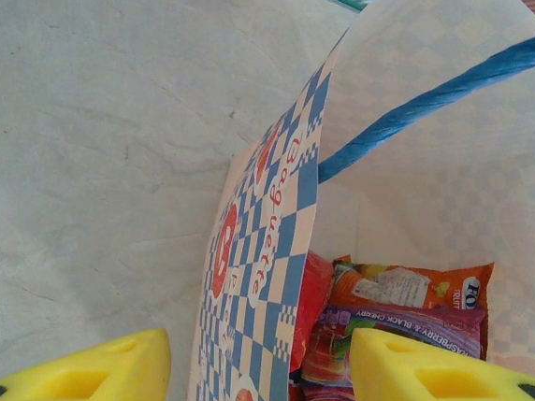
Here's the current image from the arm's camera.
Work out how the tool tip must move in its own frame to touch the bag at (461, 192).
right: 161 millimeters, down: 42 millimeters and forward: 197 millimeters

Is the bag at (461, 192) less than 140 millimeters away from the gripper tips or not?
no

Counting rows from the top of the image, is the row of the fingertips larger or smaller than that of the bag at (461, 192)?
larger

